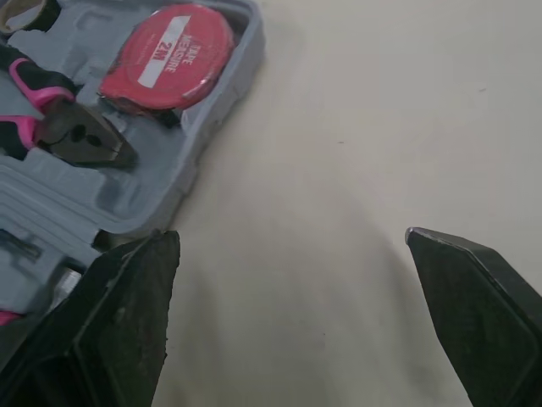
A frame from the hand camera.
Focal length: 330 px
Determine whether point (169, 36) is positioned at a distance of less than 7.7 in from the camera.
Yep.

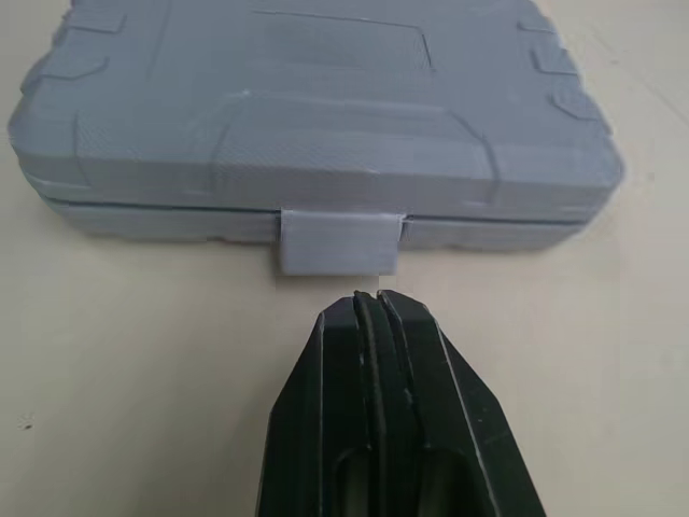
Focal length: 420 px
Determine whether point (142, 27) is positioned at a distance of less than 7.7 in from the camera.
Yep.

